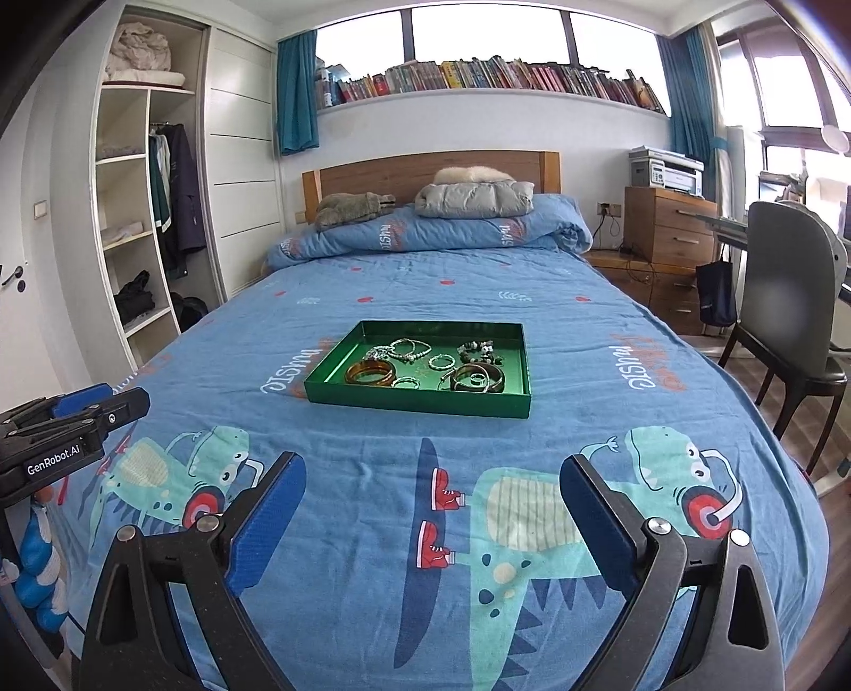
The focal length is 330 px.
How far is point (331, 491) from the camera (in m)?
0.31
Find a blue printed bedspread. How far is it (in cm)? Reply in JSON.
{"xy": [430, 559], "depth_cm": 23.8}
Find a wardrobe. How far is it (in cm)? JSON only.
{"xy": [238, 238], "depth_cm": 149.8}
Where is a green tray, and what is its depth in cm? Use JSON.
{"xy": [326, 385], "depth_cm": 41.7}
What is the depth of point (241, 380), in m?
0.51
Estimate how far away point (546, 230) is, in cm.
133.5
